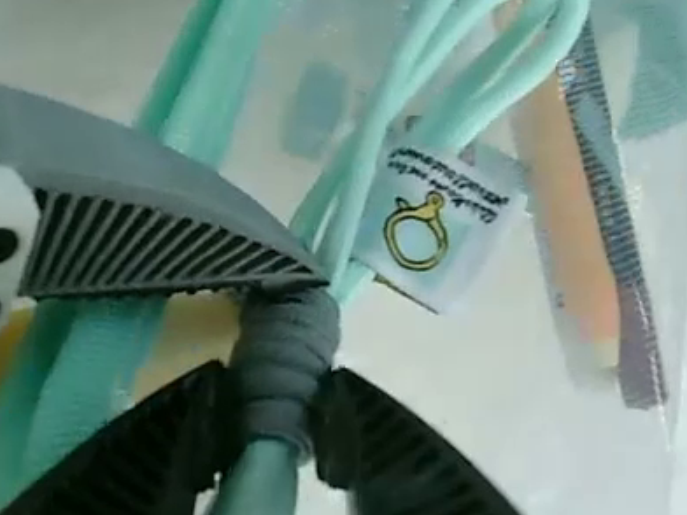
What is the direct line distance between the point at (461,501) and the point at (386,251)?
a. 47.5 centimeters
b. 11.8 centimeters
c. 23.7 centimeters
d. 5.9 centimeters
d

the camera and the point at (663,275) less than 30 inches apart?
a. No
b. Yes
b

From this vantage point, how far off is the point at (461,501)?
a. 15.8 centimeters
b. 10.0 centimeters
b

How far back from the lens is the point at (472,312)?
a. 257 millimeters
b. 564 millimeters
a

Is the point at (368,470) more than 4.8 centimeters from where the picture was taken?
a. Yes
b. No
a

